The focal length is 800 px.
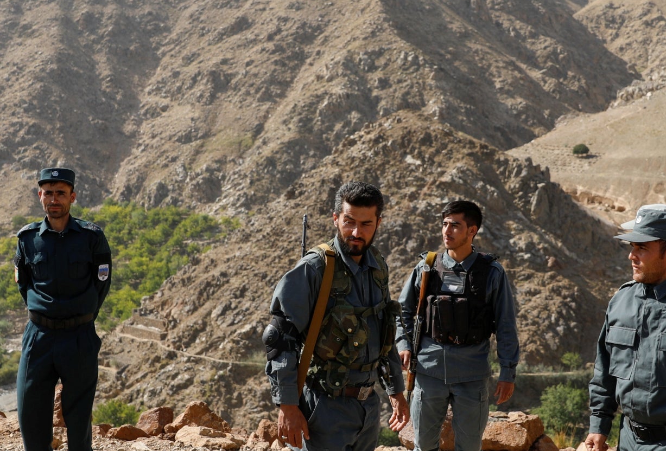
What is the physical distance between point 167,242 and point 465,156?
17.3 metres

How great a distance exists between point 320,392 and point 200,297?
15.3 meters

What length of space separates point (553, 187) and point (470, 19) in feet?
128

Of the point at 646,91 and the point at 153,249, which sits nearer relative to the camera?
the point at 153,249

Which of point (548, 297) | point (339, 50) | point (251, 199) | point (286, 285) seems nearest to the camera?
point (286, 285)

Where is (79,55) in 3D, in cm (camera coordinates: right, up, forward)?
(-1743, 1171, 5494)

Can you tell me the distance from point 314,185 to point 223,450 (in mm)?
14473

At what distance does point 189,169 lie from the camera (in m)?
43.0

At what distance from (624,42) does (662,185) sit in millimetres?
33200

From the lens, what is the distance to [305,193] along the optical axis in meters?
20.7

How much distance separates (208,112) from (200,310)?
104ft

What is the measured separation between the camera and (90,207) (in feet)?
142

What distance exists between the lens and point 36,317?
4962mm

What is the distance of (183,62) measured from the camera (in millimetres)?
54040

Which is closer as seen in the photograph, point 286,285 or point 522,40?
point 286,285

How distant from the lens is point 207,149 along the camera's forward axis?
1747 inches

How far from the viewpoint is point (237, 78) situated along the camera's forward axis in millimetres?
49153

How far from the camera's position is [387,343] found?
367 cm

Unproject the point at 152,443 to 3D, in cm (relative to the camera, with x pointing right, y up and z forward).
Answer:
(-153, -185, 673)

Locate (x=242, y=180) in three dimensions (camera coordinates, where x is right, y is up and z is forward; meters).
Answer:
(-4.40, 2.17, 38.70)

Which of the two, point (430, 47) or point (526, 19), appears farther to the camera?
point (526, 19)

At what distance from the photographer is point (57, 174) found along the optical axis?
197 inches

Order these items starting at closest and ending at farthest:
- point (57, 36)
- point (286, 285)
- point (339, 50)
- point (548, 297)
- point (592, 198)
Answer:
point (286, 285), point (548, 297), point (592, 198), point (339, 50), point (57, 36)
